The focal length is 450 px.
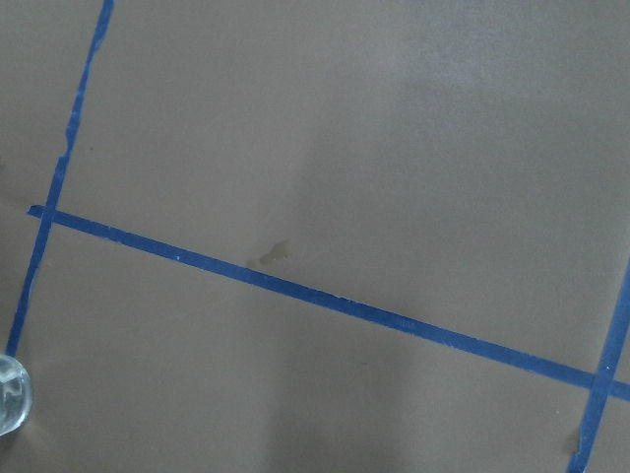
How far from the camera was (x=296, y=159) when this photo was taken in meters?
0.316

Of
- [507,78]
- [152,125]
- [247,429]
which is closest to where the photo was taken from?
[507,78]

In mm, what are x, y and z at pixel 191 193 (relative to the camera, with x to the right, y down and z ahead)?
(-90, -30, 329)

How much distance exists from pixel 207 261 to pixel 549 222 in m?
0.229

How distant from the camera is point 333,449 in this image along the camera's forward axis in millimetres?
304

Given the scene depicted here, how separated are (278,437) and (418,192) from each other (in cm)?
19.1

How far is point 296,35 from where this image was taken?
1.049 ft

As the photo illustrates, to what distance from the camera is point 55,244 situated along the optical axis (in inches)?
13.70

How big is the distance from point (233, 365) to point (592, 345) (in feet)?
0.759

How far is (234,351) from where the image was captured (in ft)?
1.046

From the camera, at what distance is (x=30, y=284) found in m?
0.351

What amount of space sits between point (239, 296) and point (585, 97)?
260 mm

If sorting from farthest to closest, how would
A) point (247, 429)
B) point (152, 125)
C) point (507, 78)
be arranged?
point (152, 125) → point (247, 429) → point (507, 78)

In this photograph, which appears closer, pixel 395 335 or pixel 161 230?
pixel 395 335

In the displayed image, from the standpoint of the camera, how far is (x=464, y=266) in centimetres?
29.3

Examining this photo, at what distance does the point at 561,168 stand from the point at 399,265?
11.8cm

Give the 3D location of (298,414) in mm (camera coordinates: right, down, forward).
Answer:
(-12, 122, 309)

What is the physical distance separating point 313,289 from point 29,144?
0.827 feet

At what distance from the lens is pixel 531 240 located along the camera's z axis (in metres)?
0.287

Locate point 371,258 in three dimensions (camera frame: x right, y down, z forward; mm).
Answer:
(37, 16, 304)

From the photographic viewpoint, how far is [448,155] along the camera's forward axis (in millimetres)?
298

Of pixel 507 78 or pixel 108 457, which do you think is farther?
pixel 108 457

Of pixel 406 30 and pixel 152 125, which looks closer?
pixel 406 30
